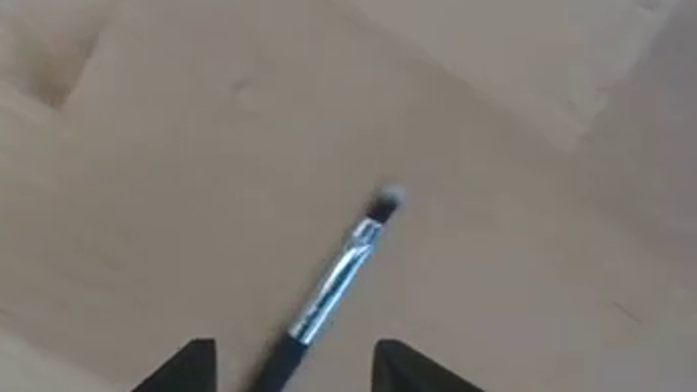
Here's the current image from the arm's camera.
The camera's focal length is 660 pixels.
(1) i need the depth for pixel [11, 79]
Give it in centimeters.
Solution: 12.8 cm or so.
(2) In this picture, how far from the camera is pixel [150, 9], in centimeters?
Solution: It's 13.2 cm away.
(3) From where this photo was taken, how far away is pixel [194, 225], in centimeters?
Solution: Looks like 14.1 cm.
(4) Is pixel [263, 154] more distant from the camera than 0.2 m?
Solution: No.
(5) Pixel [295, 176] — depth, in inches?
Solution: Roughly 5.7 in from the viewpoint.
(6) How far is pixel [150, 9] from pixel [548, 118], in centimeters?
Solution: About 8.7 cm.
